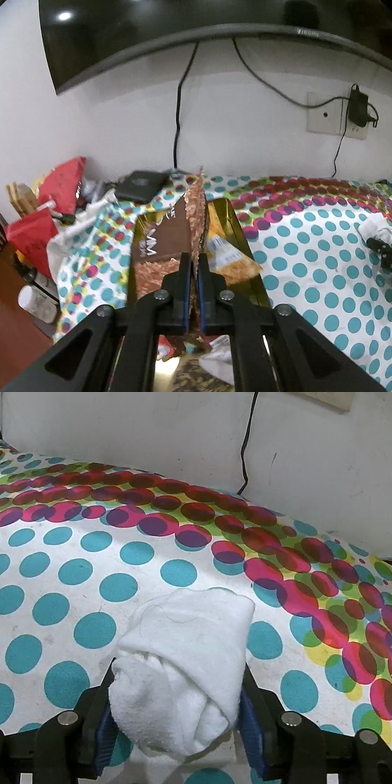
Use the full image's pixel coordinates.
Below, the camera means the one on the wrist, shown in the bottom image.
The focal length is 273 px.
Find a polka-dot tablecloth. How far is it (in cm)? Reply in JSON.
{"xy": [2, 607], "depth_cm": 15.1}
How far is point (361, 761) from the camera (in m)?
0.052
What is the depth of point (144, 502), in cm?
23.4
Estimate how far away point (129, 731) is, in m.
0.084
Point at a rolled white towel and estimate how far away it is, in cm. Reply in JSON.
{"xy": [184, 669], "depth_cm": 8.6}
